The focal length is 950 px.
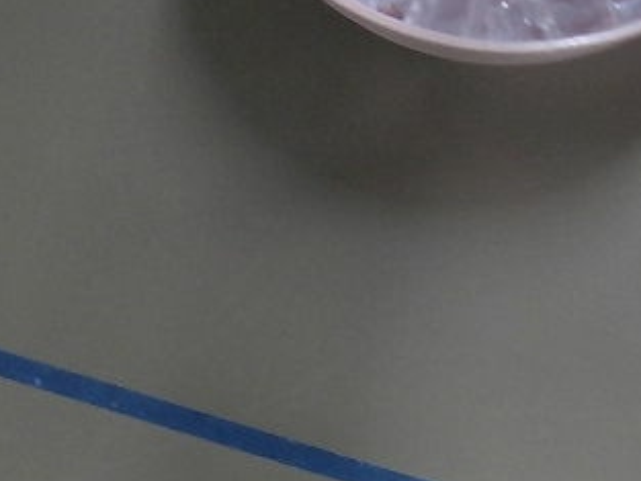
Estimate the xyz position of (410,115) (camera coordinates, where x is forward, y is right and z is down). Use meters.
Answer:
(0.371, 0.035, -0.048)

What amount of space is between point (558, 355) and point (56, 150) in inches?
8.19

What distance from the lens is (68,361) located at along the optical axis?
0.373 meters

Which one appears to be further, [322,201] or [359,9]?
[322,201]

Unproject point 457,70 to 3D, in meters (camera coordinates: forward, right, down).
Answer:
(0.372, 0.054, -0.066)

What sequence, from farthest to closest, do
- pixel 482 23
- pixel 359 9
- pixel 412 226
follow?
pixel 412 226 > pixel 482 23 > pixel 359 9

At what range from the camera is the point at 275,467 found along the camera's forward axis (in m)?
0.360

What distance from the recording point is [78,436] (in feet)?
1.211

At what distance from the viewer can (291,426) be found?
1.185 ft

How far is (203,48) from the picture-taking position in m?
0.383

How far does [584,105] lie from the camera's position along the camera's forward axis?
36.5 centimetres

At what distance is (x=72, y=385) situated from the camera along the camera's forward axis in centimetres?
37.2

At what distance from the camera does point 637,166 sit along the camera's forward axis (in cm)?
36.0

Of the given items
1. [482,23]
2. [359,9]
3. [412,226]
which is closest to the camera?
[359,9]

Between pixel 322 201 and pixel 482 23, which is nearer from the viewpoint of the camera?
pixel 482 23

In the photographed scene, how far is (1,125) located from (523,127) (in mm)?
201

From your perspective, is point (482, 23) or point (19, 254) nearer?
point (482, 23)

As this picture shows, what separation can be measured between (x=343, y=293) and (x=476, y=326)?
0.053 m

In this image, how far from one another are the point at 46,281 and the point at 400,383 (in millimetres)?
140

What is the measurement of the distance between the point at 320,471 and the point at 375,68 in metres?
0.157

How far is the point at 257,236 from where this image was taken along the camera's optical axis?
0.371 meters

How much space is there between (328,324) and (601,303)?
105 millimetres

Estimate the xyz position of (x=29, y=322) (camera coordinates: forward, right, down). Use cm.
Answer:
(37.6, -10.9, 3.2)
